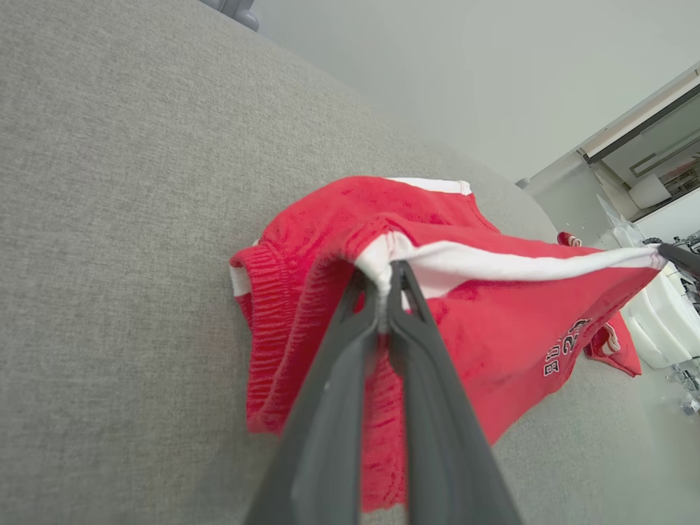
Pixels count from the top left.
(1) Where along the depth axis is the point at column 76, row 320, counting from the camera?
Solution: 5.5 inches
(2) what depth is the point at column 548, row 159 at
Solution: 41.8 inches
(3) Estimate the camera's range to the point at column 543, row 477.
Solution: 10.7 inches
